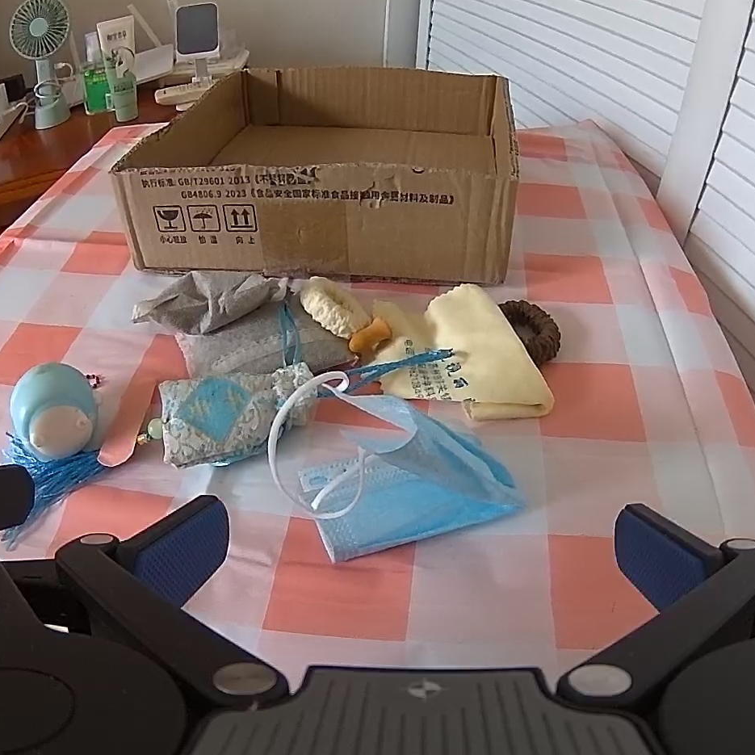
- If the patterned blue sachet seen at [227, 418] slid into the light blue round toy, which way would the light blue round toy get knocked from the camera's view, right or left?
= left
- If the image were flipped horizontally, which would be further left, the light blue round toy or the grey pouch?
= the grey pouch
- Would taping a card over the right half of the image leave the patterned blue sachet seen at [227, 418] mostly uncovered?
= yes
